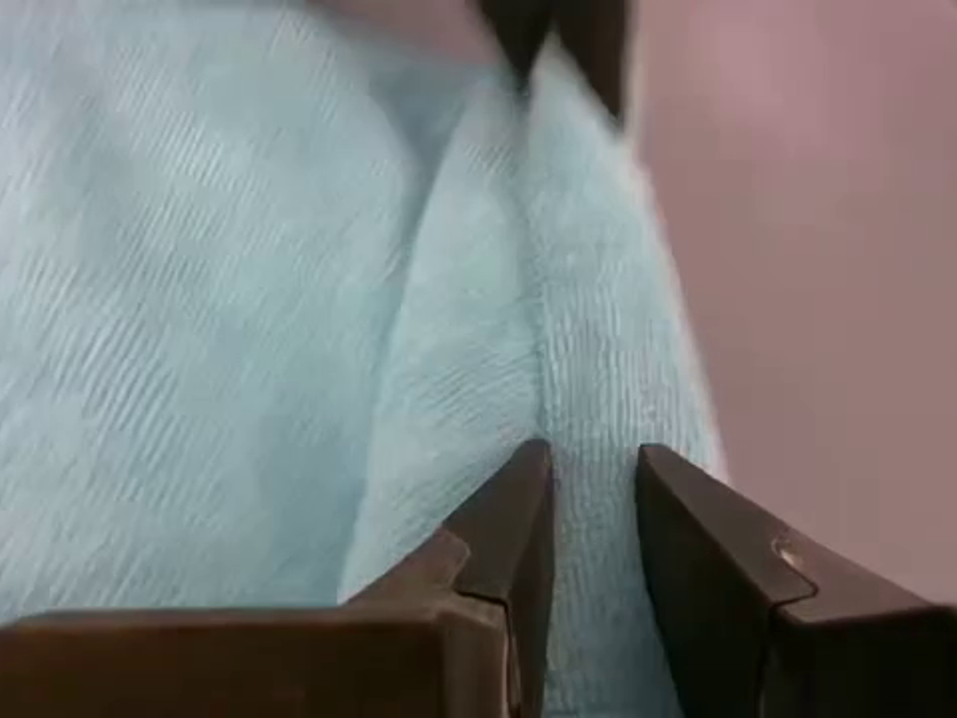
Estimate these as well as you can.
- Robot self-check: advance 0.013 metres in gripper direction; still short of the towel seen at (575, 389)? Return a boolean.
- true
